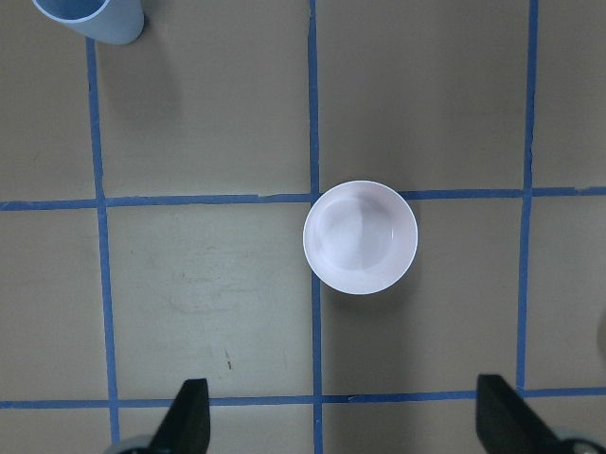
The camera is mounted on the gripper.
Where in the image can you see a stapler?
no stapler in this image
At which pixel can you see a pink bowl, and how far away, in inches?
360,236, 19.5 inches
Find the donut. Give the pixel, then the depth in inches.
donut not found
